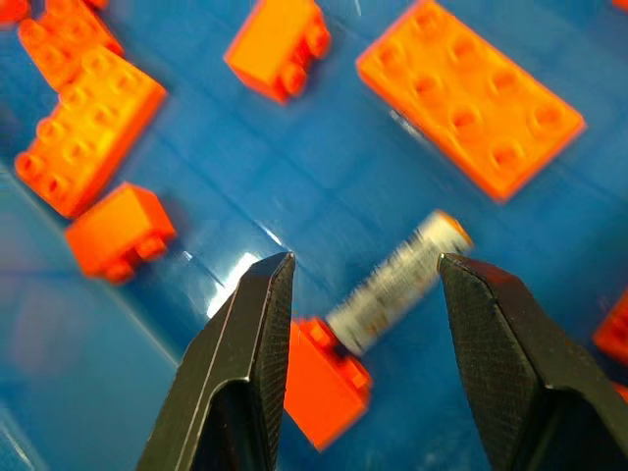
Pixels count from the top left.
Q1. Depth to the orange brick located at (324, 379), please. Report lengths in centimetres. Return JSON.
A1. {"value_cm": 11.4}

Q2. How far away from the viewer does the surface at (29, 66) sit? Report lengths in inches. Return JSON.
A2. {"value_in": 7.1}

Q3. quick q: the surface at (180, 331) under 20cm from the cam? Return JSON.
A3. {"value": true}

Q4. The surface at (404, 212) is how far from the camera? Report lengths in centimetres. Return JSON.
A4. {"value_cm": 13.3}

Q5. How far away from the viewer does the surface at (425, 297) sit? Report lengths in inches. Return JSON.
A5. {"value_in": 4.8}

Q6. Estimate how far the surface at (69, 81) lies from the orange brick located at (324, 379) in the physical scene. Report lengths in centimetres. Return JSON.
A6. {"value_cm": 16.6}

